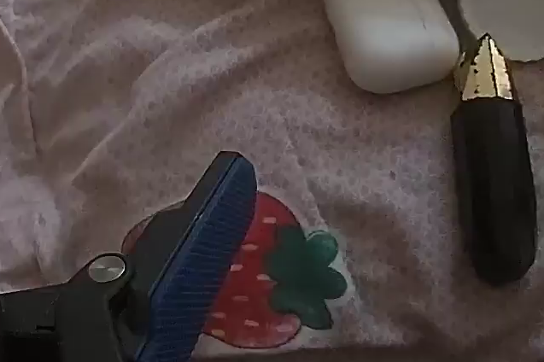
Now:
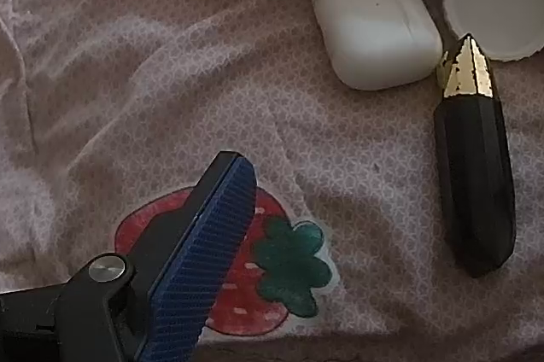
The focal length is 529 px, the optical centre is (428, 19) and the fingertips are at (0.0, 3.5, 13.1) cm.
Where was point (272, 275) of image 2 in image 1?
[285, 286]
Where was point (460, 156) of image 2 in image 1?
[479, 161]
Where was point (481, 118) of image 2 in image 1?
[500, 121]
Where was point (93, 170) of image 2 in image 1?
[98, 180]
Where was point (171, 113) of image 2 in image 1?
[177, 120]
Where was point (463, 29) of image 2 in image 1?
[480, 28]
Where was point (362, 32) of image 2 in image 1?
[376, 32]
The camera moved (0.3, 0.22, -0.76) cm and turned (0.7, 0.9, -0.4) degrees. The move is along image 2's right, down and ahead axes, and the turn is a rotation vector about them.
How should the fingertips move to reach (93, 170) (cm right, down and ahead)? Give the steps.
Same point in image 1: (98, 180)
Lens distortion: significant, but it mostly cancels in the depth
With the camera's turn undone = (98, 180) rotated by (-0.7, -0.9, 0.4) degrees = (84, 186)
Disparity in y = 186 − 170 = 16 px
Pixels from centre = 186 − 19 = 167 px
Depth = (focal length × move down − pixels from centre × move ahead) ÷ disparity = (529 × 0.22 − 167 × (-0.76)) ÷ 16 = (116.38 − (-126.92)) ÷ 16 = 243.3 ÷ 16 = 15.2 cm
Right of the camera ≈ -11.7 cm
Down from the camera ≈ 5.3 cm
Offset = (right, down, depth) − fingertips = (-11.7, 5.3, 15.2) − (0.0, 3.5, 13.1) = (-11.7, 1.8, 2.1) cm
Between the fingers? no
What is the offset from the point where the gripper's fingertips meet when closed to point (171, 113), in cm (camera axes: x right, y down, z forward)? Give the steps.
Same point in image 1: (177, 120)
Lens distortion: too large to triangulate
Estimated depth ≈ 17.9 cm
Right of the camera ≈ -9.6 cm
Down from the camera ≈ 3.5 cm
Offset = (right, down, depth) − fingertips = (-9.6, 3.5, 17.9) − (0.0, 3.5, 13.1) = (-9.6, 0.0, 4.8) cm
Between the fingers? no
